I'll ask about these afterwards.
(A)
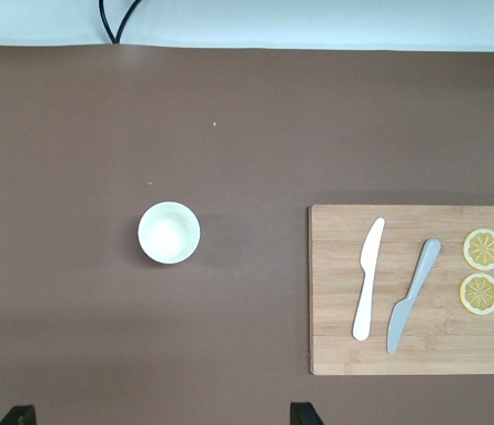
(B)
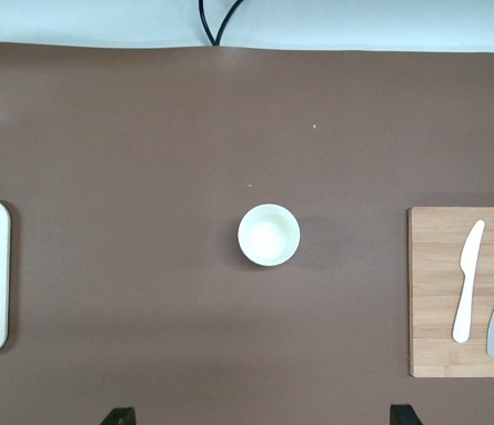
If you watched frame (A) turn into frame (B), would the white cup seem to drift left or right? Right
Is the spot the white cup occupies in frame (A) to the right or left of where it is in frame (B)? Left
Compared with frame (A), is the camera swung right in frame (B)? No
